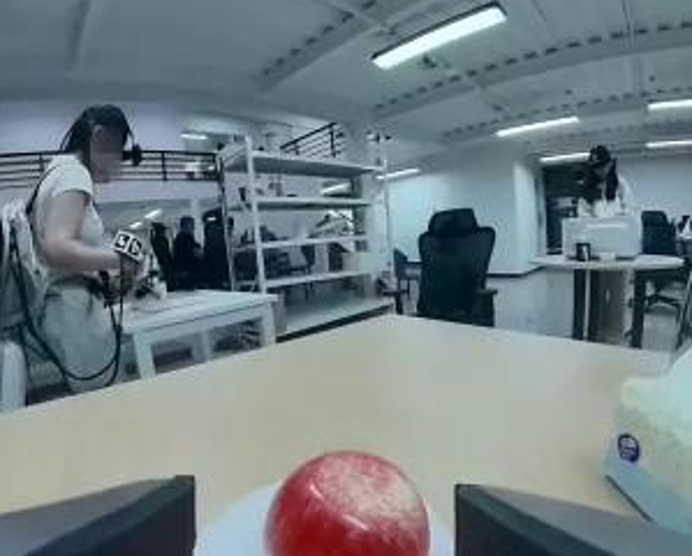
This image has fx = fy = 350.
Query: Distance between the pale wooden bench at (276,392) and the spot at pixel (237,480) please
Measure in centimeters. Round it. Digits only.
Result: 18
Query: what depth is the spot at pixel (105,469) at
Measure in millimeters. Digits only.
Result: 260
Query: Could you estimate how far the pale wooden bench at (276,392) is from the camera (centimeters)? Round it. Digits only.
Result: 43
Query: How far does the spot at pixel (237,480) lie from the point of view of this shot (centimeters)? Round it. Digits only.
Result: 25
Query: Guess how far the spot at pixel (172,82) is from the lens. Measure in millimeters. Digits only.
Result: 2969
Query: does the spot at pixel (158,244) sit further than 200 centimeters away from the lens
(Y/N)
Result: Y
